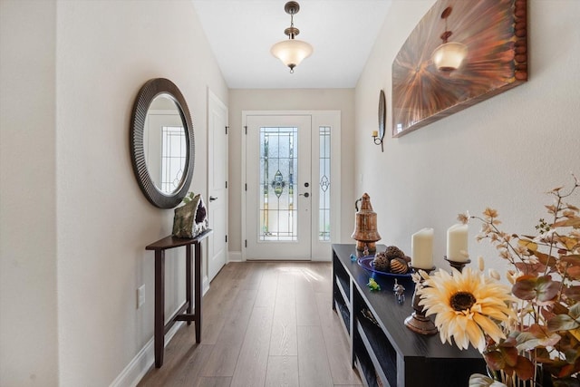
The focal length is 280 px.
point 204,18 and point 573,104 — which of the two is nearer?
point 573,104

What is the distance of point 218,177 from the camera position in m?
3.47

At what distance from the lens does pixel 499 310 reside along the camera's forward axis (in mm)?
503

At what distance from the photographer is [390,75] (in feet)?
7.79

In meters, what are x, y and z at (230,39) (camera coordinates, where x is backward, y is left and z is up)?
(-2.93, 0.63, 1.63)

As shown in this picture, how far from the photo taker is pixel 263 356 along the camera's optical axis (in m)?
1.77

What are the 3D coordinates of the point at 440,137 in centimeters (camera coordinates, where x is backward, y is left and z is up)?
(-148, -81, 30)

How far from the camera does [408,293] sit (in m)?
1.31

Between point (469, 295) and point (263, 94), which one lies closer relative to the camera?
point (469, 295)

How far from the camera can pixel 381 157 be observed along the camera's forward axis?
264 centimetres

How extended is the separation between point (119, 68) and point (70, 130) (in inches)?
19.8

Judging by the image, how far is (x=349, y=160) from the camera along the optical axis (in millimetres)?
3947

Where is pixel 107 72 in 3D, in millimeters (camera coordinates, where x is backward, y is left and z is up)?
(-1363, 900, 594)

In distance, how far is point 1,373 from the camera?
3.58ft

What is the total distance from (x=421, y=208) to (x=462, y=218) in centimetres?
110

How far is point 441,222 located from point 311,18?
7.16 feet

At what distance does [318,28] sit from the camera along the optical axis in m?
2.73

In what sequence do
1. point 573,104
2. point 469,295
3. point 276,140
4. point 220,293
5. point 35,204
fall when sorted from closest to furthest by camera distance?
1. point 469,295
2. point 573,104
3. point 35,204
4. point 220,293
5. point 276,140

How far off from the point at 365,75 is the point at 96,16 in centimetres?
276

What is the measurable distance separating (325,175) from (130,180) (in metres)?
2.80

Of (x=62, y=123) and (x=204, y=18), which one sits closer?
(x=62, y=123)

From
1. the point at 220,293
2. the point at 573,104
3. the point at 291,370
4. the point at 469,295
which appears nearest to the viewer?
the point at 469,295

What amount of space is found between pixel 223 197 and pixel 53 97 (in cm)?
264
